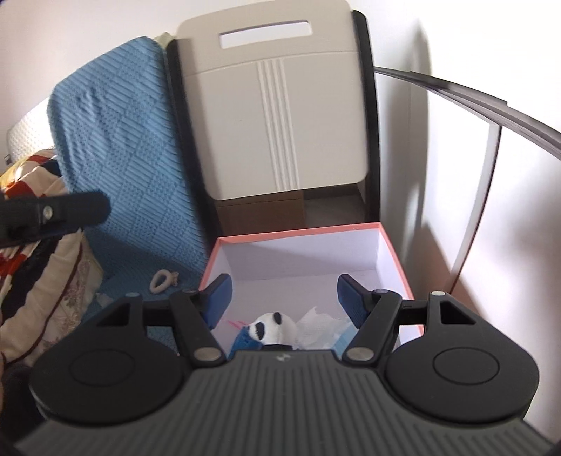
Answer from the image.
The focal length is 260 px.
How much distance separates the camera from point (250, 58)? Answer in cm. 36.6cm.
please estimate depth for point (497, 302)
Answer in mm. 253mm.
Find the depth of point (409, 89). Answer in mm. 508mm.
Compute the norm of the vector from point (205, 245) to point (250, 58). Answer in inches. 14.6in.
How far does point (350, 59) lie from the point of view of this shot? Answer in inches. 14.4in.
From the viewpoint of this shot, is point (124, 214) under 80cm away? Yes.
